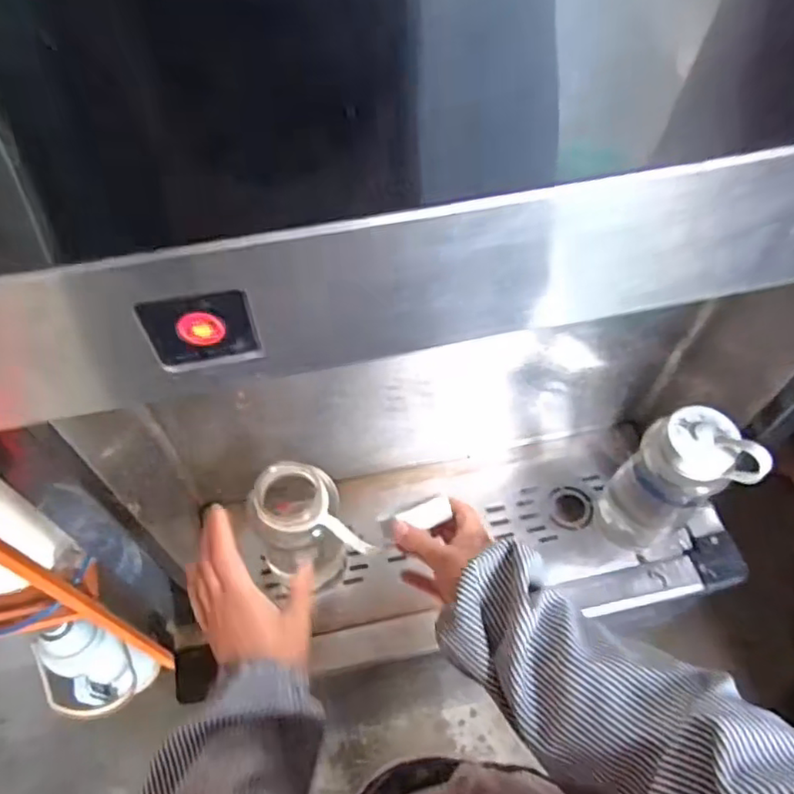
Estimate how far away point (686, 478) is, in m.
0.607
